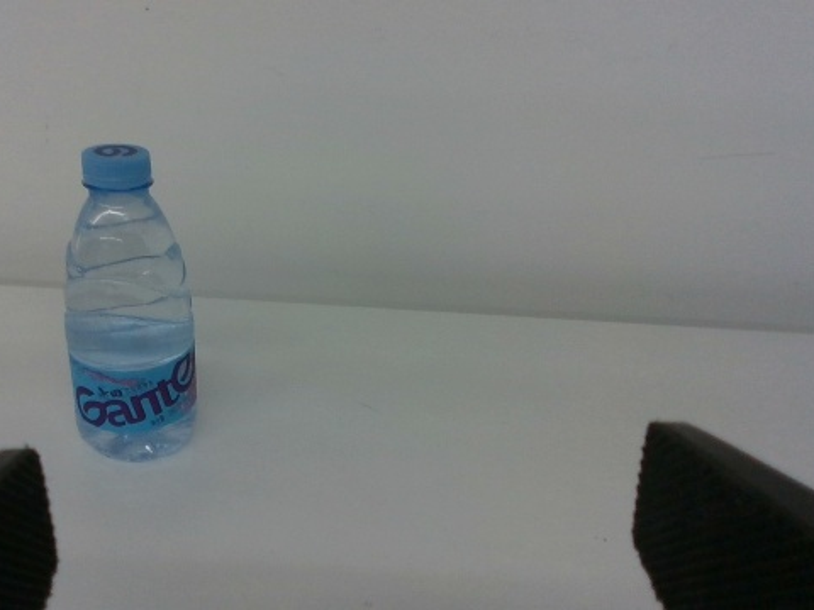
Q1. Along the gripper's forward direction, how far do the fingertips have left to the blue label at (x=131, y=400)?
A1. Around 26.6 cm to go.

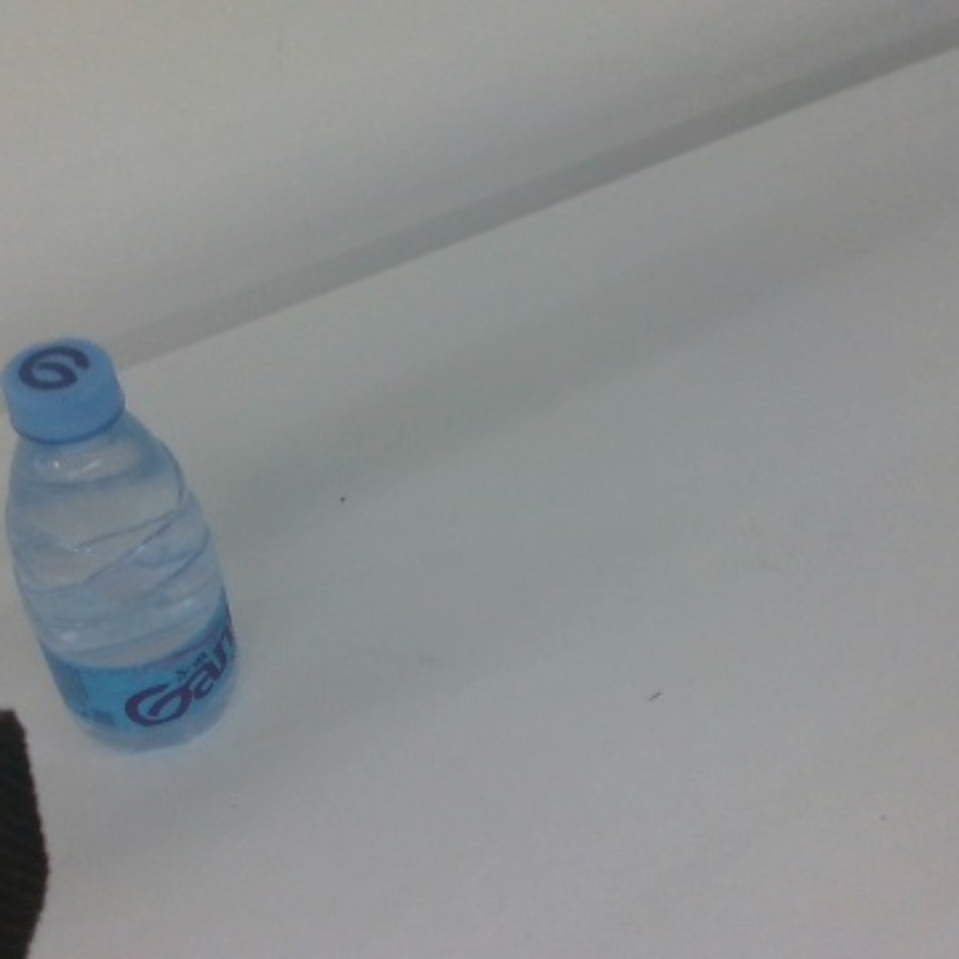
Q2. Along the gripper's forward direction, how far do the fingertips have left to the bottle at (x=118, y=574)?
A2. Around 25.0 cm to go.

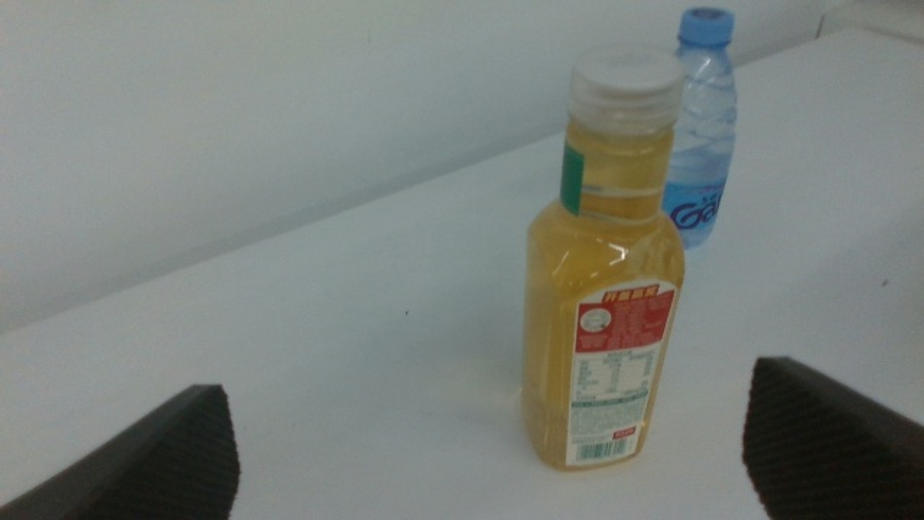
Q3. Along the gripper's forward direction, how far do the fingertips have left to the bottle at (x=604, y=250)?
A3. Around 14.2 cm to go.

